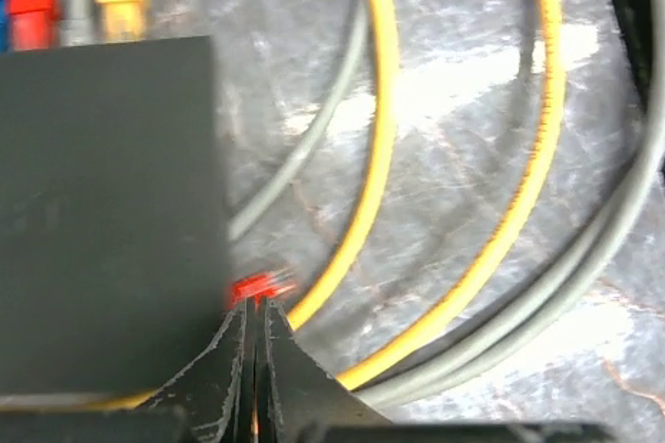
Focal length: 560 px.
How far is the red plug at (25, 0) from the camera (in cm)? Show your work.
True size ≈ 1.4 cm
Opposite edges: (9, 0), (55, 0)
Size in the image = 55 - 9 = 46 px
Distance from the camera = focal length × true size / size in the image = 560 × 1.4 / 46 = 17.0 cm
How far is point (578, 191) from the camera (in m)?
0.184
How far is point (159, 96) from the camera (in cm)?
15.7
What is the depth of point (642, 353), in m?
0.185
